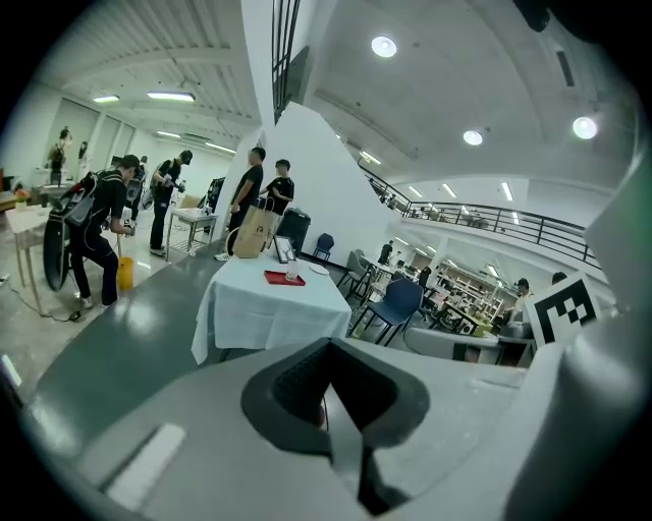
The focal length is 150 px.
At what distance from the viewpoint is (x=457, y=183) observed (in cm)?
330.4

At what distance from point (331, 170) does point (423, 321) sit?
4.143 m

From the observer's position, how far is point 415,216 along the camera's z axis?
499.3 cm

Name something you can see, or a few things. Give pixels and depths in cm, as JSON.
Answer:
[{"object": "cup", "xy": [292, 272], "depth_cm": 73.4}]

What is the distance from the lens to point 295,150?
3.051 metres

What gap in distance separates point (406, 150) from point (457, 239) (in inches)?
123.47

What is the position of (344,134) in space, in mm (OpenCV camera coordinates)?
(582, -4324, 4298)

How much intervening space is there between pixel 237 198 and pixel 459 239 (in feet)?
16.167

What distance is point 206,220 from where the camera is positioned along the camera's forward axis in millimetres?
1908

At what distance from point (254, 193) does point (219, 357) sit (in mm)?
1896

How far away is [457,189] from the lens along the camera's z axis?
3454 mm

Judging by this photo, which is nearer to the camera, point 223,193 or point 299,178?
point 223,193

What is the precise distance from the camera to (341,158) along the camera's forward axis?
340.2 cm

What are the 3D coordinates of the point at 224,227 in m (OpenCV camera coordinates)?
(-1.898, -0.646, 2.491)

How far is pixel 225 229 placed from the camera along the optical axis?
2561mm

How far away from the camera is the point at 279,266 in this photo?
88.2 centimetres

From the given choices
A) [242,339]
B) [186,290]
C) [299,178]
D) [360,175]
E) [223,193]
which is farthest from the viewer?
[360,175]

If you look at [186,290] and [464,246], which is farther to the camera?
[464,246]
